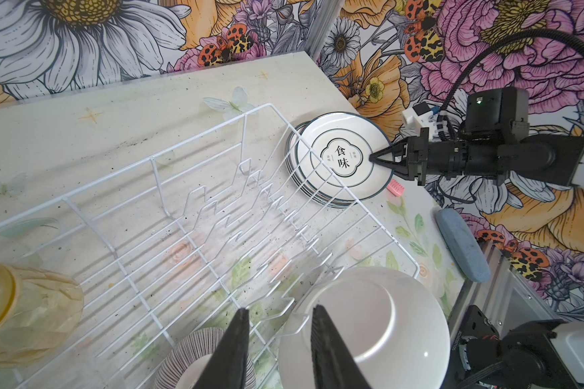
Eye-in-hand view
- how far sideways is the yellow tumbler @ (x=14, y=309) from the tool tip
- It's 8 inches to the left.
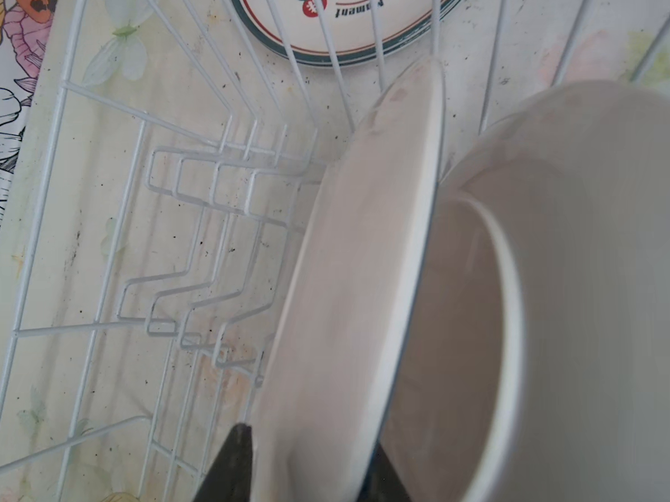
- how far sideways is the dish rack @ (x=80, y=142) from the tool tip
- It's 9 inches to the left.
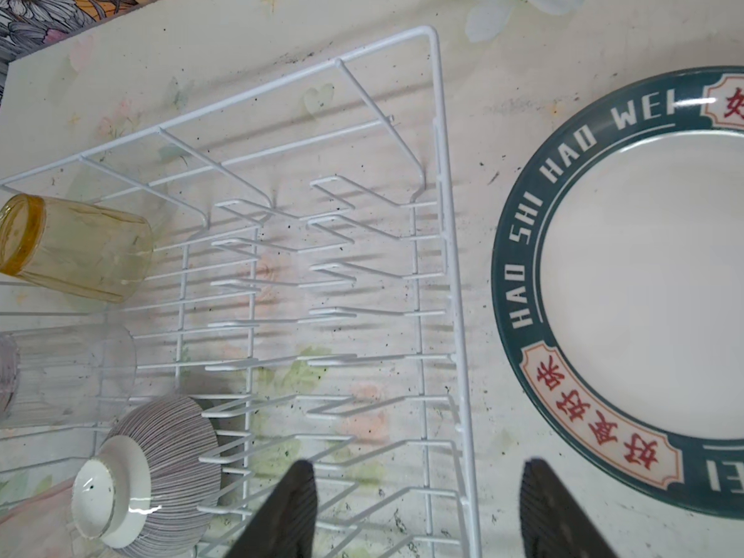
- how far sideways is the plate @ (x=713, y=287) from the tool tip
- It's 6 inches to the right.
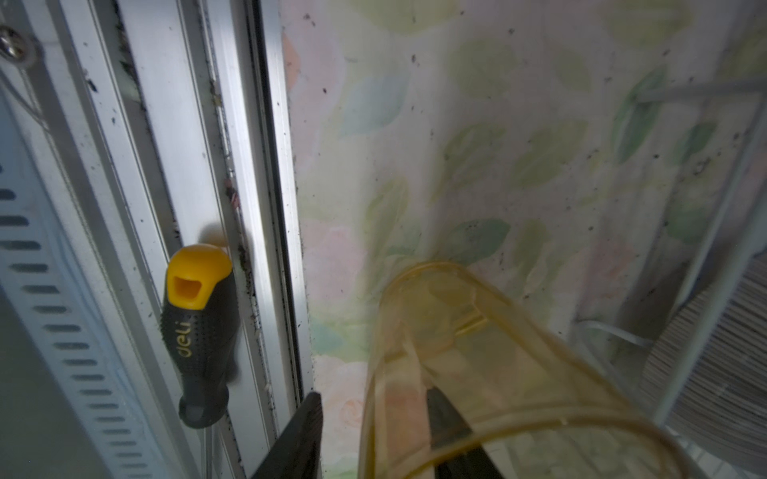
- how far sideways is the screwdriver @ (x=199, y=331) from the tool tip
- It's 3 inches to the left.
